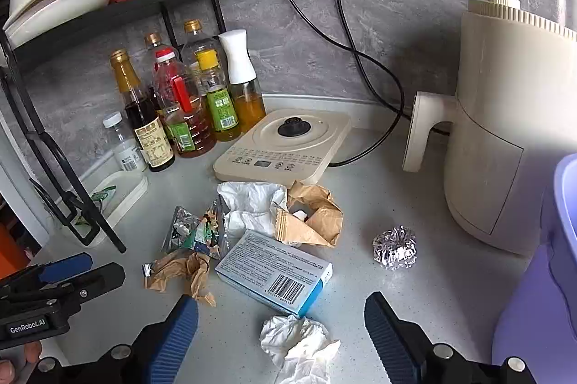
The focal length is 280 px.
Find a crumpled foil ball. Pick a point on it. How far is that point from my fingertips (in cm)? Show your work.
Where the fingertips would meet: at (281, 299), depth ≈ 12.9 cm
Crumpled foil ball: at (396, 248), depth ≈ 25.1 cm
Ahead = object depth - fingertip depth = 25.1 - 12.9 = 12.2 cm
Right of the fingertips ≈ 11.1 cm
Down from the fingertips ≈ -1.1 cm
Straight-line distance = √(ahead² + right² + down²) = √(12.2² + 11.1² + (-1.1)²) = 16.5 cm
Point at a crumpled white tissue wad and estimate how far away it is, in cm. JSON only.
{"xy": [300, 353], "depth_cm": 21.3}
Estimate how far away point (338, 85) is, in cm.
46.7
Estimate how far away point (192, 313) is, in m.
0.106
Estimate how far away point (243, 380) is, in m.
0.222
